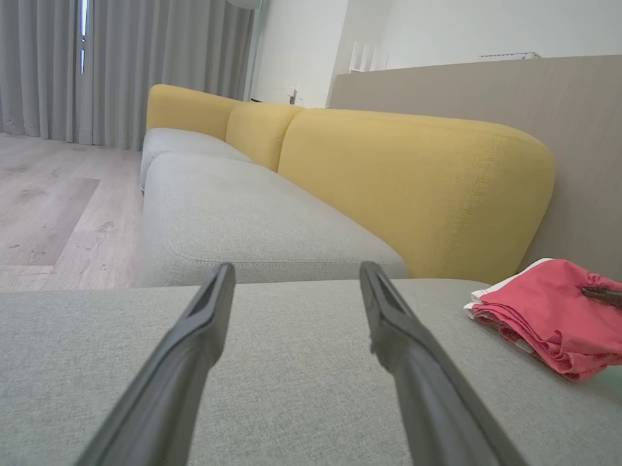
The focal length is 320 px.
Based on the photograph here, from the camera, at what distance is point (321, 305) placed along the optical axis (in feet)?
1.238

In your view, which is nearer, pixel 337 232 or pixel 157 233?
pixel 157 233

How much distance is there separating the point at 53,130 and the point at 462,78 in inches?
130.45

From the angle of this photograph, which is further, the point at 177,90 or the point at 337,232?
the point at 177,90

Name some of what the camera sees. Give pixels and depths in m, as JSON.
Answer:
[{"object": "beige panel", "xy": [612, 129], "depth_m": 0.736}, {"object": "white wall", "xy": [463, 26], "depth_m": 1.413}]

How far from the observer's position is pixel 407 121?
3.073 feet

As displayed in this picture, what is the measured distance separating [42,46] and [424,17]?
2998 millimetres

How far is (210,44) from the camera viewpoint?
3.100 metres

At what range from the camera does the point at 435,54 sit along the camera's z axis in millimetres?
1537

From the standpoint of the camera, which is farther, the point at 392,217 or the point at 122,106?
the point at 122,106

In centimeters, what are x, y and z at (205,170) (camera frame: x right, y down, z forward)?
(-35.3, -20.9, 105.7)

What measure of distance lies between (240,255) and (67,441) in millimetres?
409

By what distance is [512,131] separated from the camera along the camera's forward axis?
745 mm

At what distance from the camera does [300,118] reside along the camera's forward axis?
4.937 ft

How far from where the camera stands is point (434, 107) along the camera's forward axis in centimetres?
119.6

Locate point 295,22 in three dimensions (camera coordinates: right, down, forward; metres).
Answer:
(-0.114, -1.501, 2.300)

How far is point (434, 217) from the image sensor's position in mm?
766

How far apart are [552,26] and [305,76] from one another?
136.4 cm
